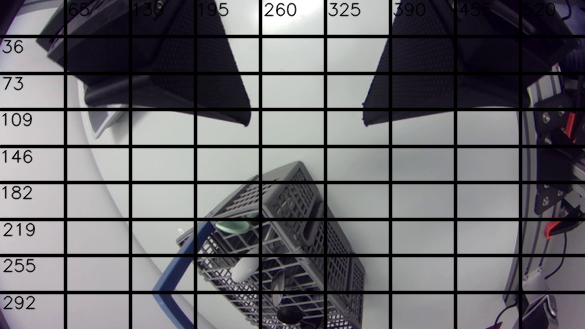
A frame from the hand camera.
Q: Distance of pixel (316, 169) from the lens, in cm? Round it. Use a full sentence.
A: From where the picture was taken, pixel (316, 169) is about 28 centimeters away.
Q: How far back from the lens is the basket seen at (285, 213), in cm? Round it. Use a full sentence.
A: The photo places the basket seen at (285, 213) at a depth of 19 centimeters.
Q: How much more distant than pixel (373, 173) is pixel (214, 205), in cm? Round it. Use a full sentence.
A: The extra depth of pixel (214, 205) over pixel (373, 173) is 9 centimeters.
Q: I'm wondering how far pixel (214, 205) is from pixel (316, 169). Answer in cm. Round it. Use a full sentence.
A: The distance of pixel (316, 169) from pixel (214, 205) is about 19 centimeters.
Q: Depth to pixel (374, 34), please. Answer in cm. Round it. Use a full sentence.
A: The estimated depth of pixel (374, 34) from the camera is 20 centimeters.
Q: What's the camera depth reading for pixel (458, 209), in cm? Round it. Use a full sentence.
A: In this image, the depth of pixel (458, 209) is roughly 23 centimeters.
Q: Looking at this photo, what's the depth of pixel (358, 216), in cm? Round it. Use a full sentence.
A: In camera coordinates, pixel (358, 216) has a depth of 28 centimeters.
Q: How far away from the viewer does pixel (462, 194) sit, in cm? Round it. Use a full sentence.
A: The estimated depth of pixel (462, 194) from the camera is 23 centimeters.
